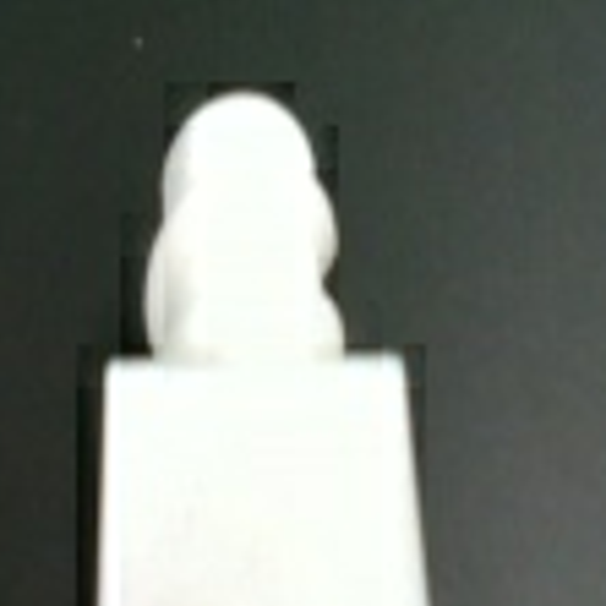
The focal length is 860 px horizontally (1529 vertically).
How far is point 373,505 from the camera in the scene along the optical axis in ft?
0.275

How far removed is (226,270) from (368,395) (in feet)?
0.065

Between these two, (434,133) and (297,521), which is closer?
(297,521)

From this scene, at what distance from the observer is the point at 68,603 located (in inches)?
4.29

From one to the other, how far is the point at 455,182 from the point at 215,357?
6.0cm

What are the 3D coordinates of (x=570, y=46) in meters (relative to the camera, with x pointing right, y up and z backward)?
(0.046, 0.025, -0.154)

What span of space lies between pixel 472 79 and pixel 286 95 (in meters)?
0.032

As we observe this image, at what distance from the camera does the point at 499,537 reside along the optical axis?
11.9 centimetres

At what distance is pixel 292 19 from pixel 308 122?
1.4cm

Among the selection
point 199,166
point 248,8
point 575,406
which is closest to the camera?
point 199,166

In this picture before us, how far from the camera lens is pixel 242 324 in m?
0.094

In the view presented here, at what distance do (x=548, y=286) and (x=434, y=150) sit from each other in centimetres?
2.2

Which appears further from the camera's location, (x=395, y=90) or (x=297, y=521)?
(x=395, y=90)

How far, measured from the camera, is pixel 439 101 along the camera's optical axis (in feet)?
0.479

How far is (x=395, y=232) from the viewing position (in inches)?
5.34

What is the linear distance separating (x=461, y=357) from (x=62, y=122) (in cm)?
6.5

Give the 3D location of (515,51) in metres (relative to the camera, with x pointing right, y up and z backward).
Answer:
(0.037, 0.024, -0.152)

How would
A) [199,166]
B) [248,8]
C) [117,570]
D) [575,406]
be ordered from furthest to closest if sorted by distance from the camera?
[248,8] > [575,406] > [199,166] > [117,570]

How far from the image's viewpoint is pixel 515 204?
14.0 cm

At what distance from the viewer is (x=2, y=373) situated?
119 millimetres

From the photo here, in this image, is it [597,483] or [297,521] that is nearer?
[297,521]

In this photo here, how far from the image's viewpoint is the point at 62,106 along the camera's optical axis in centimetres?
13.7

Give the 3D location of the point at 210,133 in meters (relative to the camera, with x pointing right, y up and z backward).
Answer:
(-0.012, 0.012, -0.108)
